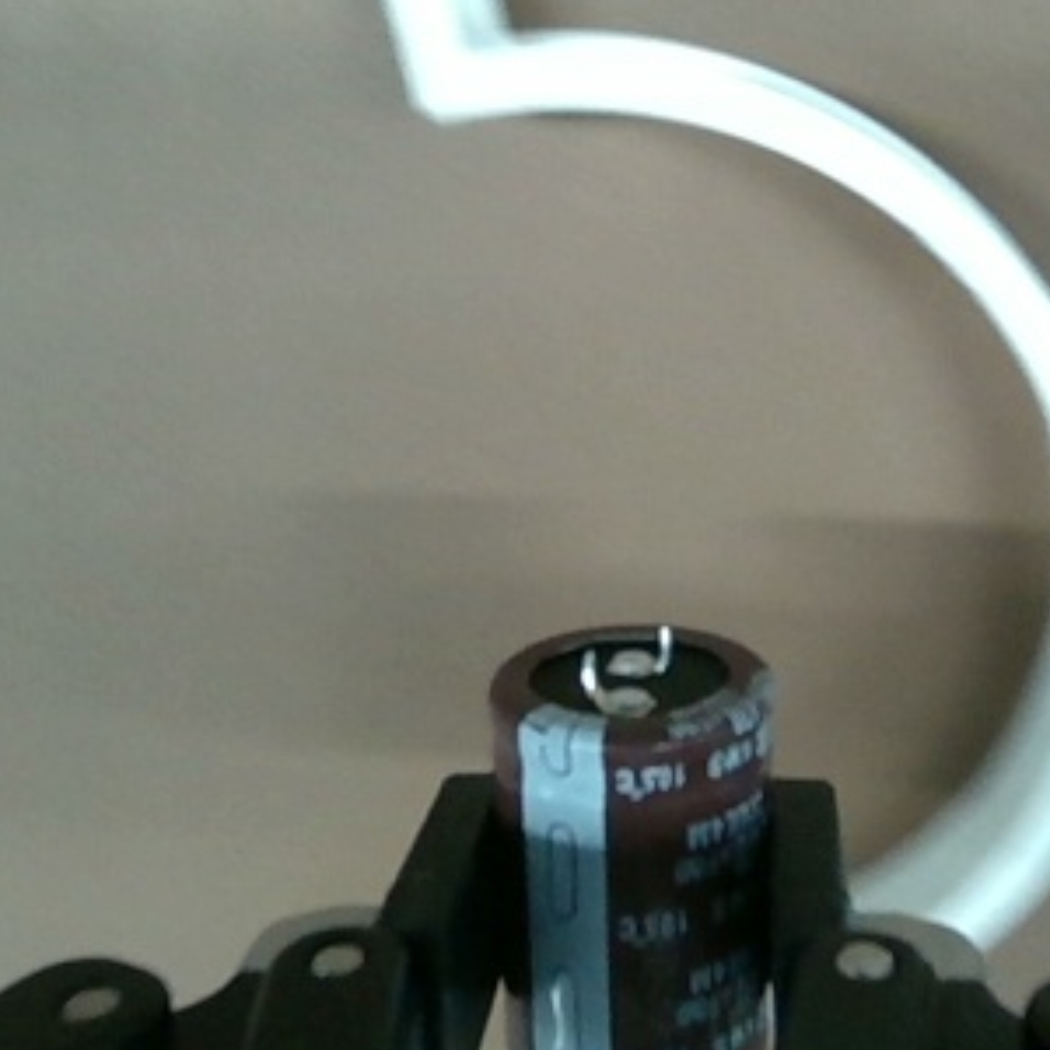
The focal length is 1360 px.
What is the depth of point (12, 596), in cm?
23.9
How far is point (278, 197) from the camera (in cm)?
21.4
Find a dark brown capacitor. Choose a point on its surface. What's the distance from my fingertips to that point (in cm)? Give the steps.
Where the fingertips would meet: at (633, 902), depth ≈ 16.4 cm
Dark brown capacitor: at (638, 883), depth ≈ 13.4 cm
Ahead = object depth − fingertip depth = 13.4 − 16.4 = -3.0 cm
Right of the fingertips ≈ 0.2 cm
Down from the fingertips ≈ -1.3 cm
Straight-line distance = √(ahead² + right² + down²) = √((-3.0)² + 0.2² + (-1.3)²) = 3.3 cm
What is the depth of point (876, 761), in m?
0.230
